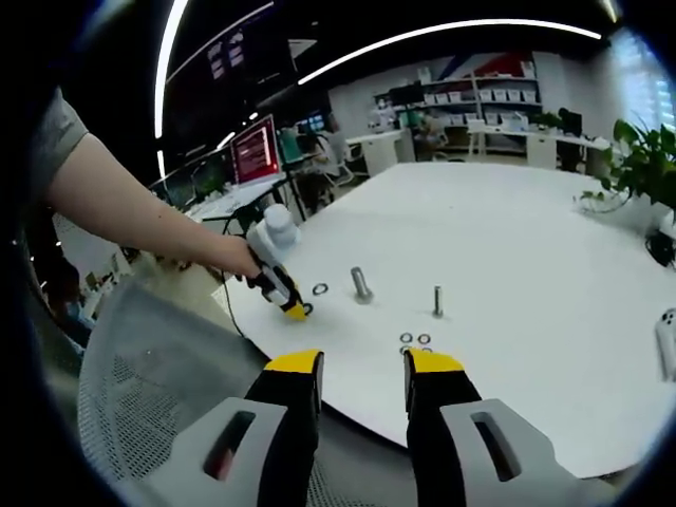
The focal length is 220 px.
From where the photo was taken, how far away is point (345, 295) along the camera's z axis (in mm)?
424

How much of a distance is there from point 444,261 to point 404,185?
0.55 m

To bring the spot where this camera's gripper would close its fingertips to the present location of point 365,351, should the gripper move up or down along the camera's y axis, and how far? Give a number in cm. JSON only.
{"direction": "down", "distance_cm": 8.8}

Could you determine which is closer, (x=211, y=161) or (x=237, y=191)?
(x=237, y=191)

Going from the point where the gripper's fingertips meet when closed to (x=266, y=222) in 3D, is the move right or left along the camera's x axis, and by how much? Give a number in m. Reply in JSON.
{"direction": "left", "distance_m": 0.134}

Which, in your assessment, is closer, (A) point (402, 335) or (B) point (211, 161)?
(A) point (402, 335)

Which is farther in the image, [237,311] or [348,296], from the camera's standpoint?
[237,311]

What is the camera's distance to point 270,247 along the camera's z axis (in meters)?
0.30

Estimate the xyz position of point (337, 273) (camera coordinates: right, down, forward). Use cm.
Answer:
(-3.8, 4.4, 49.4)

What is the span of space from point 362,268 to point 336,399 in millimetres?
285

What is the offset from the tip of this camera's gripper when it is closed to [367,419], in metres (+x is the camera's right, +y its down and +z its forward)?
(0.003, 0.146, 0.088)

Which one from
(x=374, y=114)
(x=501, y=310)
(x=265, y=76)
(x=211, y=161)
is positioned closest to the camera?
(x=501, y=310)

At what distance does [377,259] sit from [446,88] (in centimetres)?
558.7

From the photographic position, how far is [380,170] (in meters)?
3.61

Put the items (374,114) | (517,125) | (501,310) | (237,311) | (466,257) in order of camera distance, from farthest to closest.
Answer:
(374,114)
(517,125)
(237,311)
(466,257)
(501,310)

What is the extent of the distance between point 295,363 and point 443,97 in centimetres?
587.7

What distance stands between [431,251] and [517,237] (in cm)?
21.7

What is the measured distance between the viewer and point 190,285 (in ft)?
8.05

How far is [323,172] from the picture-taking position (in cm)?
257.6

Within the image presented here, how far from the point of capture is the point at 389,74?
431.4 centimetres

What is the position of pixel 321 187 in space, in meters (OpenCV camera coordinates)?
(-0.415, -0.825, 2.705)

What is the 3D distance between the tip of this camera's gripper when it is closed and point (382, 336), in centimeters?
20.9

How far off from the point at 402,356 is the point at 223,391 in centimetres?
31.1

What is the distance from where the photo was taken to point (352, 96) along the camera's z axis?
5029 millimetres

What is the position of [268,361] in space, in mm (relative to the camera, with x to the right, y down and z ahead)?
(-148, 187, 333)

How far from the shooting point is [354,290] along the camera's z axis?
0.43 meters

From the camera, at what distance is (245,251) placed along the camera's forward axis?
305 mm
